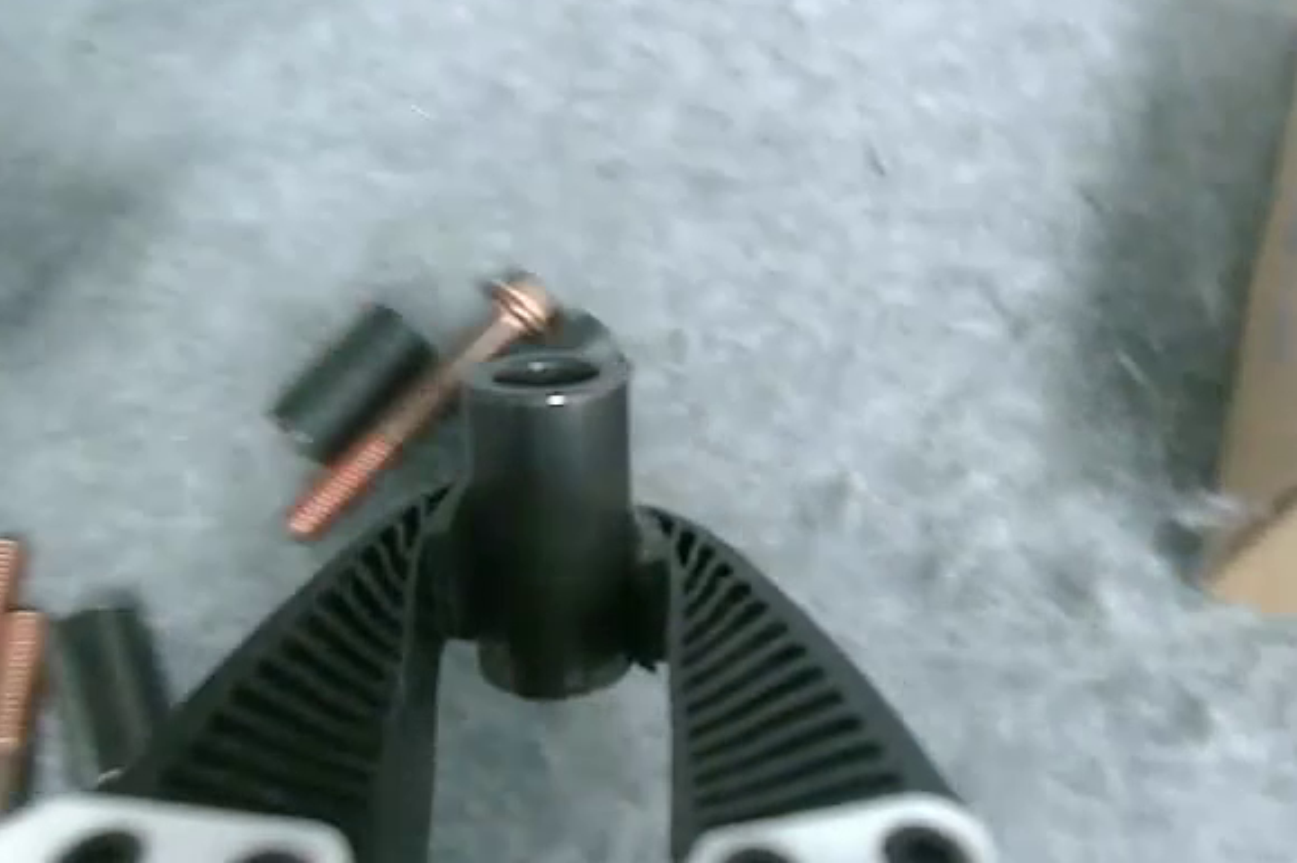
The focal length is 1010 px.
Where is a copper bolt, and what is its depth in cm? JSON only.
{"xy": [524, 305], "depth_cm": 21.8}
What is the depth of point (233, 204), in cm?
27.0
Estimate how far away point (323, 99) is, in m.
0.287
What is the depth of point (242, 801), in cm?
7.8
